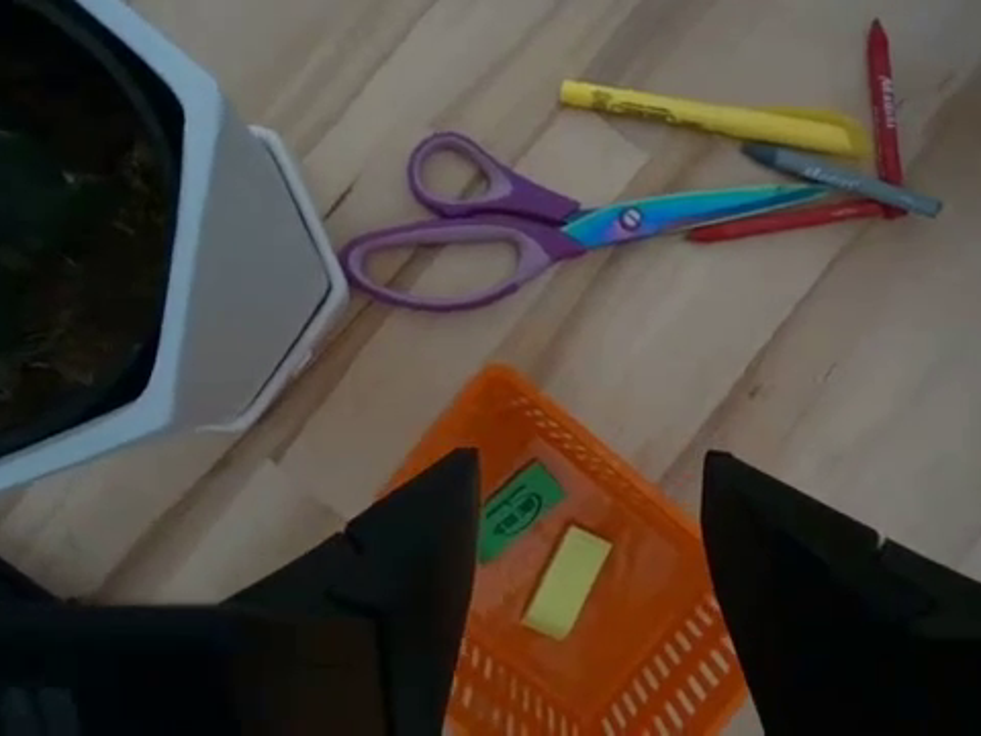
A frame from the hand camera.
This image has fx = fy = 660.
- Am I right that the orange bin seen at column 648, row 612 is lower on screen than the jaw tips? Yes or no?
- yes
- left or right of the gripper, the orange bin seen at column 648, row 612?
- right
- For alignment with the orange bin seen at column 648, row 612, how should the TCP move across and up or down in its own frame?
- 3.8 cm to the right, then 14.4 cm down
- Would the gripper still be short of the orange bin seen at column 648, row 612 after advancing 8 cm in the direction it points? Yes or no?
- yes
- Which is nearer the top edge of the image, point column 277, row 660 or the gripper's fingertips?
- the gripper's fingertips
